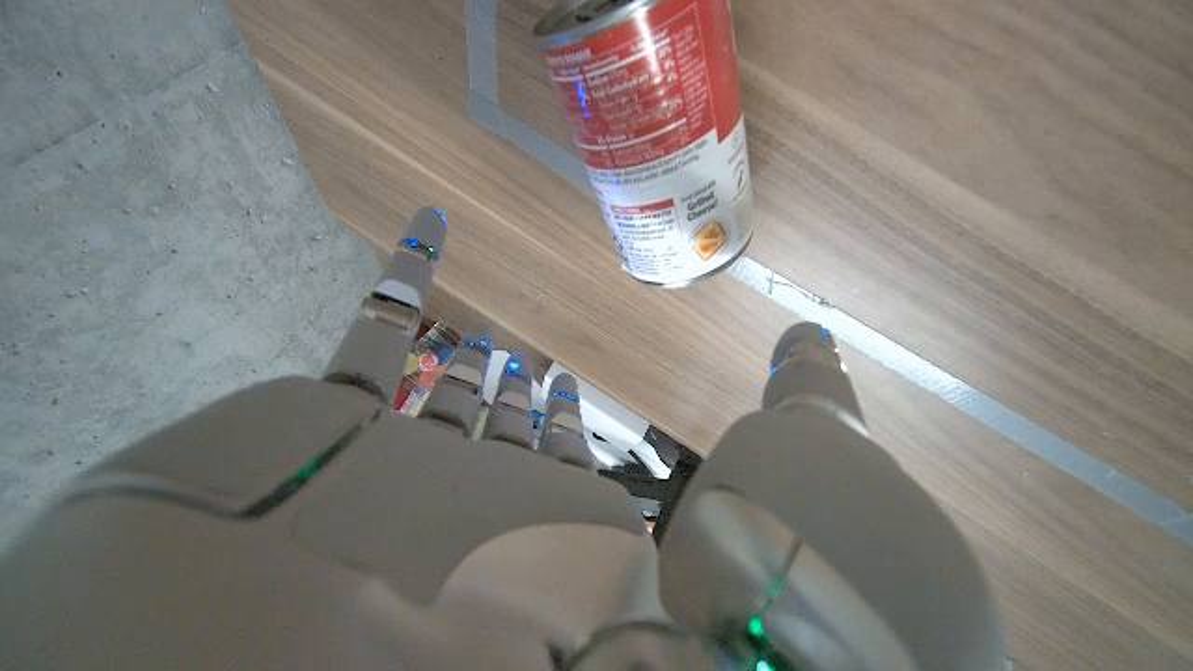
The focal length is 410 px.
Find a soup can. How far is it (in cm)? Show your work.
Position in the image: (649, 136)
Edges: (579, 149), (744, 128)
Size in pixels = √((744 - 579)² + (149 - 128)²) = 166 px
True size ≈ 6.2 cm
Distance = focal length · true size / size in pixels = 410 · 6.2 / 166 = 15.3 cm
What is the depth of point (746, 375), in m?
0.32
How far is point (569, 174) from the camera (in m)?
0.26
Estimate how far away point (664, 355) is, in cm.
35.1
